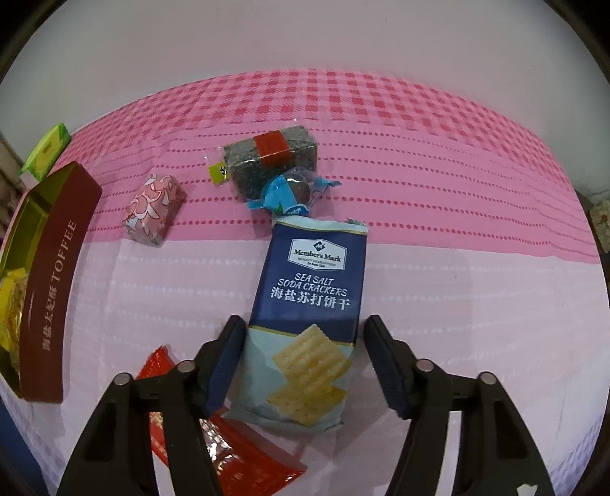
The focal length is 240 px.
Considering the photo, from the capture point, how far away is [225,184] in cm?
16.6

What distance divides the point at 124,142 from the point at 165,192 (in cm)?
18.9

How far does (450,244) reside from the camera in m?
0.142

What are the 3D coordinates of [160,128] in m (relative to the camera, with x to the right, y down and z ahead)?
(-0.174, -0.158, 0.212)

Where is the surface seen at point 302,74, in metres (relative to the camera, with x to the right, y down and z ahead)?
(-0.002, -0.250, 0.245)

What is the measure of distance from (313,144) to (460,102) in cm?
29.6

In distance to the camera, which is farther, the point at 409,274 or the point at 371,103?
the point at 371,103

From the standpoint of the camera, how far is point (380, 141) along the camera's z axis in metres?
0.183

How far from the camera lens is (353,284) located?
4.56 inches

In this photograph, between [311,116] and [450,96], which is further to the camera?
[450,96]

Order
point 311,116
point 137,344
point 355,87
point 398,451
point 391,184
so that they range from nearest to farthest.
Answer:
point 398,451, point 137,344, point 391,184, point 311,116, point 355,87

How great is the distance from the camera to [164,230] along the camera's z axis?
14.7cm

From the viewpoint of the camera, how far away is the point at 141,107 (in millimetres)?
254

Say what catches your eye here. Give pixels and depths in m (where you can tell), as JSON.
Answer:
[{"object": "blue-wrapped candy", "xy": [290, 190], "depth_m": 0.128}, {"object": "pink floral packet", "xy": [154, 210], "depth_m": 0.135}, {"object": "soda cracker pack", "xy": [309, 324], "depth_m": 0.108}, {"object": "bench", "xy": [439, 267], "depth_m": 0.136}, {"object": "dark seaweed bar", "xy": [275, 160], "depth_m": 0.133}, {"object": "toffee tin", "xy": [57, 290]}]

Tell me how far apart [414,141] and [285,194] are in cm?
14.9

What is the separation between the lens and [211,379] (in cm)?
6.8

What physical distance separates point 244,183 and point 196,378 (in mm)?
114

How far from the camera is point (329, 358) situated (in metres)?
0.102
